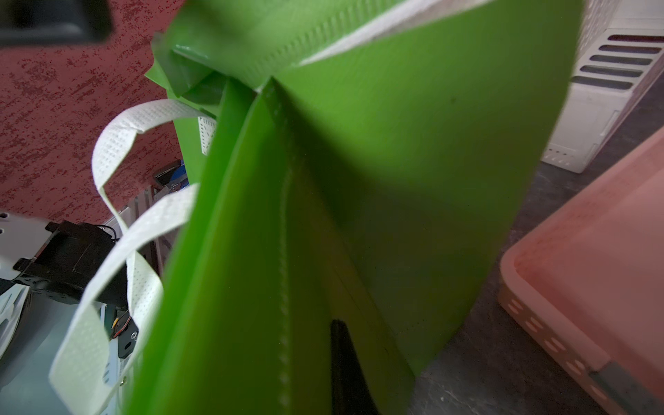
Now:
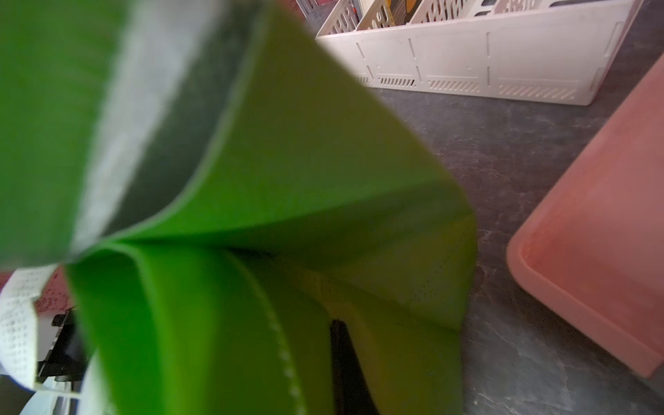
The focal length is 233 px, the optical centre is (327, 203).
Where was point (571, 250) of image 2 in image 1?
[547, 285]
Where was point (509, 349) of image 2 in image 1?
[480, 358]
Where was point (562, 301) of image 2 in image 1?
[541, 304]
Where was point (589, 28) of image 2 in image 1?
[593, 109]
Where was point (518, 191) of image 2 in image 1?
[511, 228]
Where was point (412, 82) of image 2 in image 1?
hidden
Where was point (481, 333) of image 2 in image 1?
[458, 340]
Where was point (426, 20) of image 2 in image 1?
hidden
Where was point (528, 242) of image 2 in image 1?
[519, 257]
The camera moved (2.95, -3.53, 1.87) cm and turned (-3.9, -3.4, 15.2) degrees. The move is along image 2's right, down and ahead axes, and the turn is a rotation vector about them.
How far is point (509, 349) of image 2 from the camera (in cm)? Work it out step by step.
Same point in image 1: (480, 358)
Lens distortion: small, but non-square pixels can throw off triangulation
Depth: about 18.2 cm
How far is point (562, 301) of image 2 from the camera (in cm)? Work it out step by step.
Same point in image 1: (541, 304)
Lens distortion: small
With the camera's turn undone = (541, 304) rotated by (3.9, 3.4, -15.2) degrees = (582, 228)
Shift in y = 228 - 301 = -73 px
Pixels from centre = 228 - 203 = 25 px
Depth = (focal length * move down - pixels from centre * move ahead) / shift = (233 * (-3.53) - 25 * 1.87) / (-73) = (-822.49 - 46.75) / (-73) = -869.24 / (-73) = 11.9 cm
